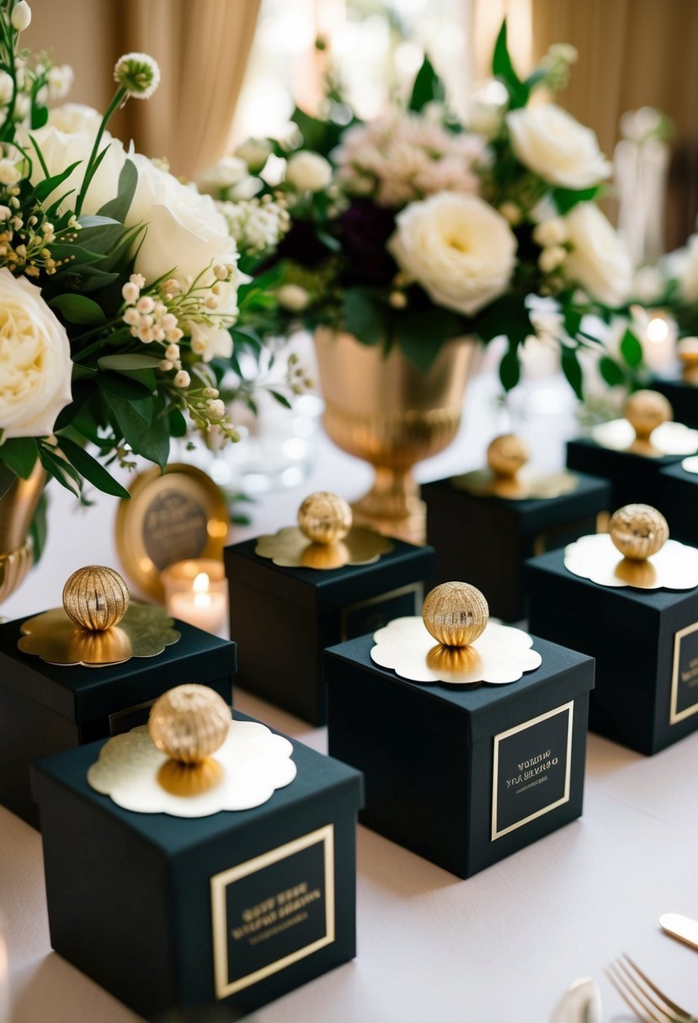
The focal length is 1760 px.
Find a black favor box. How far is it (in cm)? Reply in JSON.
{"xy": [463, 754], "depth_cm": 80.1}
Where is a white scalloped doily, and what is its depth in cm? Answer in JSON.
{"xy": [226, 768], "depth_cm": 73.9}
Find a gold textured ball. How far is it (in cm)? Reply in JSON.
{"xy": [189, 723], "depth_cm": 72.0}
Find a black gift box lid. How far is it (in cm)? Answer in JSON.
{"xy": [222, 822], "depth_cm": 70.3}
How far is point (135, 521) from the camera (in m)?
1.067
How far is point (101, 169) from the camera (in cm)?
83.4
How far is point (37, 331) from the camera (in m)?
0.765
